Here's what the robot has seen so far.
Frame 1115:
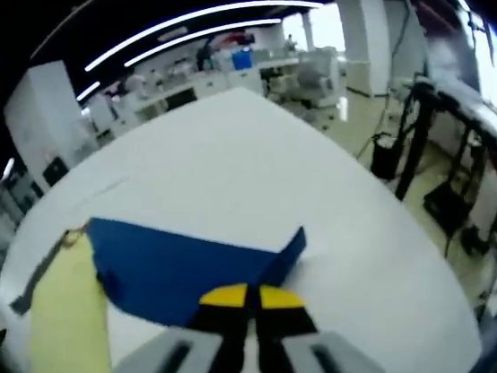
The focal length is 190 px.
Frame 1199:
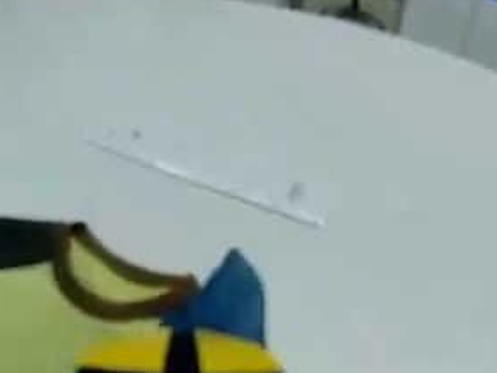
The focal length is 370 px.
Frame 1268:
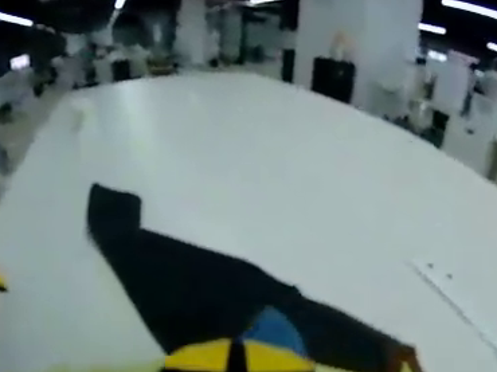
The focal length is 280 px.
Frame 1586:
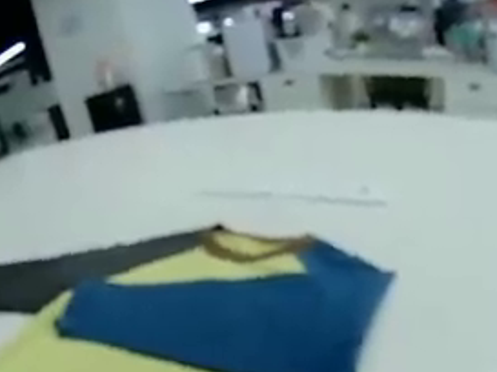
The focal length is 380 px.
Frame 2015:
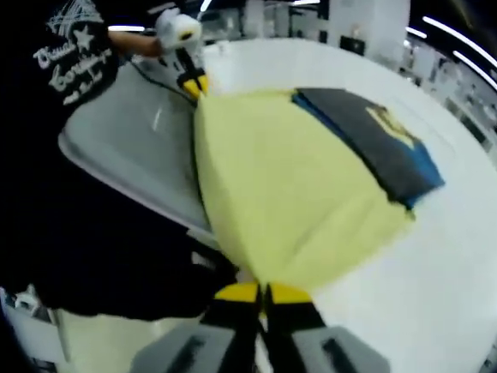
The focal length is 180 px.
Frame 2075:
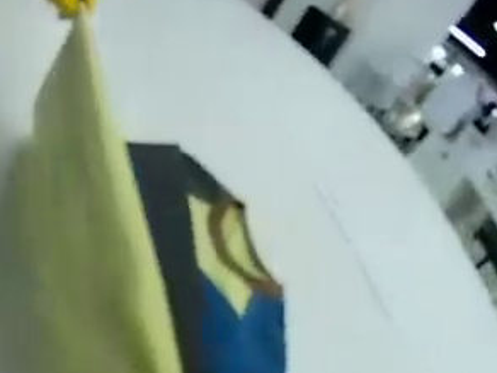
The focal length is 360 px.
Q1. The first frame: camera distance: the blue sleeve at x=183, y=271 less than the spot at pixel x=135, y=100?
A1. Yep

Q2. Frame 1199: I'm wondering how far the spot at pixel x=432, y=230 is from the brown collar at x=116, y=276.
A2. 32.1 centimetres

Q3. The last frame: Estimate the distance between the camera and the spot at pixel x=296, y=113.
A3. 82.3 centimetres

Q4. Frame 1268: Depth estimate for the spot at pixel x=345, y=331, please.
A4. 24.3 centimetres

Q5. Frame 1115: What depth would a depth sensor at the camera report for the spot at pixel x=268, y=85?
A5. 269.2 centimetres

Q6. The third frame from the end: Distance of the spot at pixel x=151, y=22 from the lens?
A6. 284.6 centimetres

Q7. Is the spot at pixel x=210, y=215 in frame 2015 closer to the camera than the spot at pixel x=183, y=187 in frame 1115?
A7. Yep

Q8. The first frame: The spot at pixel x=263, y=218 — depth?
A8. 22.6 centimetres

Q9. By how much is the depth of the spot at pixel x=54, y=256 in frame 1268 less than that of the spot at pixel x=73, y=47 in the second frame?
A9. 34.0 centimetres

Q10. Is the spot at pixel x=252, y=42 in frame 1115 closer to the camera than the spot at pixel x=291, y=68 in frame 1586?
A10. Nope

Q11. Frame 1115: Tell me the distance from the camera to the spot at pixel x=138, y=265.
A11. 20.2 centimetres

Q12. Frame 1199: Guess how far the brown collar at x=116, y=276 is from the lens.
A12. 29.3 centimetres

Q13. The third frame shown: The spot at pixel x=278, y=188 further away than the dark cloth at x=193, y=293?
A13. Yep

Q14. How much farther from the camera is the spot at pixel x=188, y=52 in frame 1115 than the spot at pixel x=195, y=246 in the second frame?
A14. 453.3 centimetres

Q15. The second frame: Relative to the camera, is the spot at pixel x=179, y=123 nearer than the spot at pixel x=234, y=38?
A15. Yep

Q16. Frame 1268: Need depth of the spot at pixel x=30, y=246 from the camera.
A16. 30.0 centimetres

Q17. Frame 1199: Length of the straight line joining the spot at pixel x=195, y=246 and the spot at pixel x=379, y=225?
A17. 18.8 centimetres

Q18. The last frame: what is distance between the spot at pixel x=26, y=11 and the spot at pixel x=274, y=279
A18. 74.6 centimetres

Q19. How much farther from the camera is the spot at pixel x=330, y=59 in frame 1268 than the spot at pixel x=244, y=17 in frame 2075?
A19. 89.7 centimetres

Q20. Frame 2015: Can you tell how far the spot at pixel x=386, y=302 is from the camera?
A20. 10.5 centimetres

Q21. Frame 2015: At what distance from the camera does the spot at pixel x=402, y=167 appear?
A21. 19.0 centimetres

